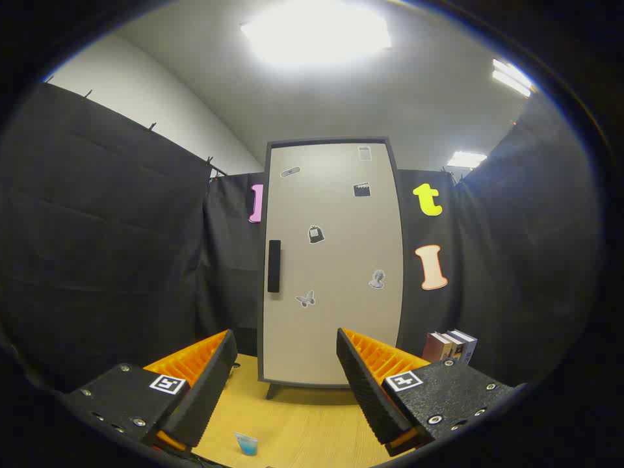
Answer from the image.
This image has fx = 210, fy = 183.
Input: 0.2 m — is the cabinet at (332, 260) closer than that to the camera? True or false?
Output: False
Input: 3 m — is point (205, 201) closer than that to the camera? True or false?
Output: True
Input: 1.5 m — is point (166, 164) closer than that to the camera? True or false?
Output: True
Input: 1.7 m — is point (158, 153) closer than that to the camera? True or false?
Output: True
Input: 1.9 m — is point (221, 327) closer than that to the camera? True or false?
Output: True
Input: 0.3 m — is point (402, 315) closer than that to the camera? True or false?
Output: False
